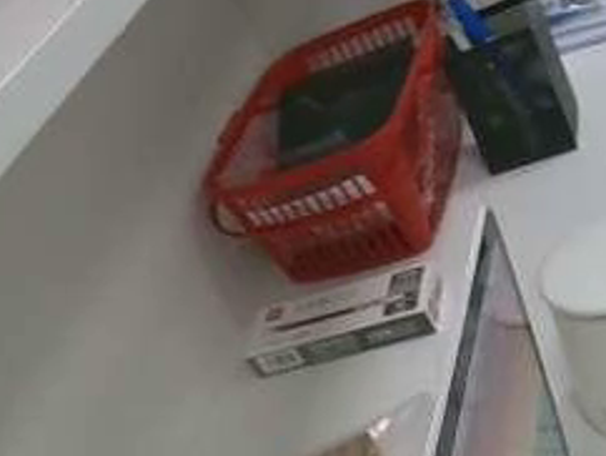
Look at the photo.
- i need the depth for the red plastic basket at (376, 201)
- 726 mm
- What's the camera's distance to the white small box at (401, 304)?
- 693 mm
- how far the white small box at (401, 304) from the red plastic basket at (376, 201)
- 85 mm
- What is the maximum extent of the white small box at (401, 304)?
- 150 mm
